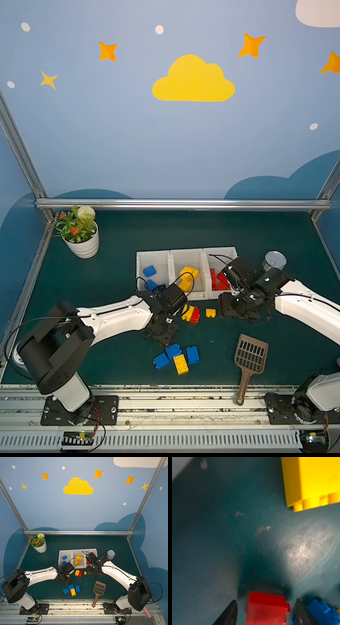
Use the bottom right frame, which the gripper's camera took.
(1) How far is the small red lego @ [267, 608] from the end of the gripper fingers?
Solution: About 0.008 m straight-line.
